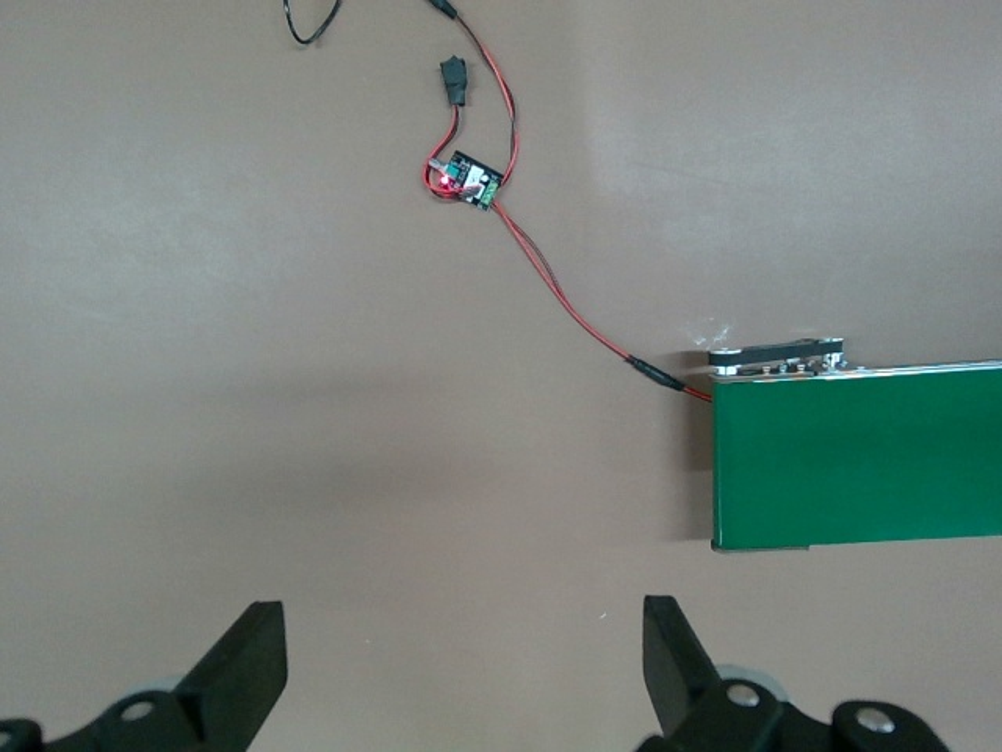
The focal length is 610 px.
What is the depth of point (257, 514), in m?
0.618
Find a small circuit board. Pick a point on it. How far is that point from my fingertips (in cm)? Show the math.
Where the fingertips would meet: at (467, 612), depth ≈ 16.4 cm
Small circuit board: at (472, 176), depth ≈ 53.8 cm
Ahead = object depth − fingertip depth = 53.8 − 16.4 = 37.4 cm
Right of the fingertips ≈ -2.0 cm
Down from the fingertips ≈ -24.6 cm
Total distance = √(ahead² + right² + down²) = √(37.4² + (-2.0)² + (-24.6)²) = 44.8 cm
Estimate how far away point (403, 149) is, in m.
0.546
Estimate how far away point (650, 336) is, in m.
0.567
